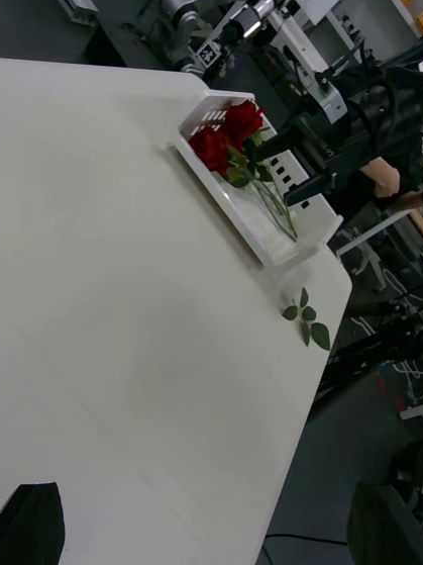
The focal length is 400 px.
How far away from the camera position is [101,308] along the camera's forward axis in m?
0.48

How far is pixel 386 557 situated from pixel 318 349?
72.9 centimetres

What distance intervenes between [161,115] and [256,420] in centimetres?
63.1

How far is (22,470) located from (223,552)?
242 millimetres

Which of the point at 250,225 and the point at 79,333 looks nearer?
the point at 79,333

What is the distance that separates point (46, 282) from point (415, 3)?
19.653ft

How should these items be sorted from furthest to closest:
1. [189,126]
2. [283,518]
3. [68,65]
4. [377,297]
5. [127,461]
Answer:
[377,297] > [283,518] > [189,126] > [68,65] > [127,461]

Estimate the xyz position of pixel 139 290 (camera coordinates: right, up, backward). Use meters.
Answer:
(-0.097, -0.011, -0.538)

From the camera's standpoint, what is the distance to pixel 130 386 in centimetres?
45.1

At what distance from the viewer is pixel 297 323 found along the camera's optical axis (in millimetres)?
792

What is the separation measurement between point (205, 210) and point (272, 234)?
200mm

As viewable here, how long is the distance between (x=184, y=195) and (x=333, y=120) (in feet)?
1.07

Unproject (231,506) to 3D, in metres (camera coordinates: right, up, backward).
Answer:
(0.024, -0.270, -0.462)

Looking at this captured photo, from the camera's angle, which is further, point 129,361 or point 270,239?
point 270,239

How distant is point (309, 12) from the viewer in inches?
105.91

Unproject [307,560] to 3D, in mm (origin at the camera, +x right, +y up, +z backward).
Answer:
(379, -1099, -1509)

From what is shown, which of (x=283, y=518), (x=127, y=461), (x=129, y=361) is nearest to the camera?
(x=127, y=461)

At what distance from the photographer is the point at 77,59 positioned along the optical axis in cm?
217.2

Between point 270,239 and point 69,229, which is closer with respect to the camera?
point 69,229

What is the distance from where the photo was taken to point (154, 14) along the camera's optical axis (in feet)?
10.37

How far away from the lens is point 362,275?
11.949ft

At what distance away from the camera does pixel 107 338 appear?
464 mm

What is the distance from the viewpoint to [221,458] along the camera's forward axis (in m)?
0.49
